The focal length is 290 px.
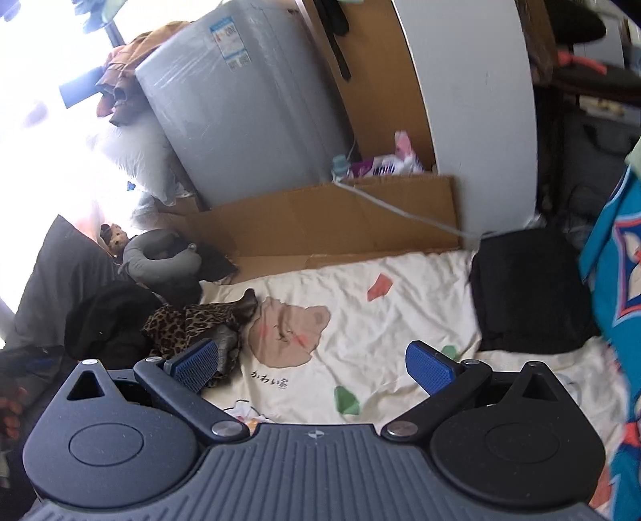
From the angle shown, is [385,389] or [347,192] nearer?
[385,389]

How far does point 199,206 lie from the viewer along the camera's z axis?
0.94 meters

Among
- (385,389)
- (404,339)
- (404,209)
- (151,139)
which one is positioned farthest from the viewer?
(151,139)

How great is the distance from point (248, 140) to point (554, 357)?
0.87m

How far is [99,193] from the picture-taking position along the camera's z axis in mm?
821

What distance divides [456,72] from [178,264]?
0.91 m

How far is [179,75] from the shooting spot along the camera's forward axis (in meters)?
0.62

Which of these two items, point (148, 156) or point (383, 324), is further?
point (148, 156)

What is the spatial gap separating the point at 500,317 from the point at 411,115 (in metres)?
0.65

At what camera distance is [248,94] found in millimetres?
643

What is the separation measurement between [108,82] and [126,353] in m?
0.88

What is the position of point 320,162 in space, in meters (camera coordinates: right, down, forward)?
(0.008, -0.302, 0.792)

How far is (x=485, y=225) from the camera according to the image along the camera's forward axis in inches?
24.74

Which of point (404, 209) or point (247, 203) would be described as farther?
point (247, 203)

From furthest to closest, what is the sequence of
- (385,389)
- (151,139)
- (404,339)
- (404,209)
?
1. (151,139)
2. (404,209)
3. (404,339)
4. (385,389)

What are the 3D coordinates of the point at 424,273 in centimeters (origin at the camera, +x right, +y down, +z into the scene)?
(24.5, 0.8, 65.6)

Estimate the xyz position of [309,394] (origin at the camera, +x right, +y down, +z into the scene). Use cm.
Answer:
(-1.7, 24.5, 55.3)

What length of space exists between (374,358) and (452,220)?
357mm

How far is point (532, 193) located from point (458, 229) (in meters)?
0.21

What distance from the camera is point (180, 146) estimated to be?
81.6 cm

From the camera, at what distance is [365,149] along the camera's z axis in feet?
3.01

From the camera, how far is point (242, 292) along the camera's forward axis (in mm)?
862

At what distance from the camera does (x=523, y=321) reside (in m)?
0.45
